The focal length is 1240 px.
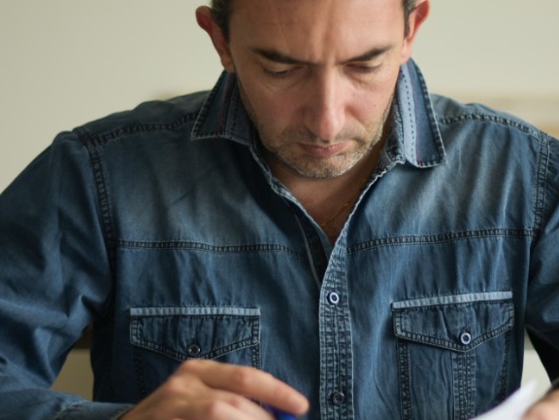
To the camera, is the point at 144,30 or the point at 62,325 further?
the point at 144,30

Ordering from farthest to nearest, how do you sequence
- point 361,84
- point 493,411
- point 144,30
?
point 144,30 > point 361,84 > point 493,411

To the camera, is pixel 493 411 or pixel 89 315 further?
pixel 89 315

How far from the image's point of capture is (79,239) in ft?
5.24

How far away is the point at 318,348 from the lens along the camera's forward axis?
1.58 meters

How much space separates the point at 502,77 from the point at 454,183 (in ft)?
4.56

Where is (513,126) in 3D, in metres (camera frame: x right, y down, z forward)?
(0.32, -0.11, 1.69)

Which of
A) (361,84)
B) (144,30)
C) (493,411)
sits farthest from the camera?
(144,30)

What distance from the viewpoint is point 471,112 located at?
67.3 inches

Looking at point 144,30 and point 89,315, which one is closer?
point 89,315

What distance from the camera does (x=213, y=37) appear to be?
1665 millimetres

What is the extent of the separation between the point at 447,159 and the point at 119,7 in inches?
58.6

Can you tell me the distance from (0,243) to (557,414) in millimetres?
811

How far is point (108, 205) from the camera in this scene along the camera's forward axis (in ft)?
5.30

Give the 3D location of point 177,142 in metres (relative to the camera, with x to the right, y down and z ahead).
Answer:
(-0.14, -0.09, 1.68)

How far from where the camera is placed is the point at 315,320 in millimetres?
1583

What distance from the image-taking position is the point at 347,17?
145 centimetres

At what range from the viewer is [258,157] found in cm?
163

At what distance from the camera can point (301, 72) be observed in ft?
4.86

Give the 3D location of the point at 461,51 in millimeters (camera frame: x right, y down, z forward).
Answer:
(437, -381, 2971)

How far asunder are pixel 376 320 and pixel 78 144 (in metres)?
0.46

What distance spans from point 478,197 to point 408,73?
0.71ft

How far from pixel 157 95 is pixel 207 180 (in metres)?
1.34
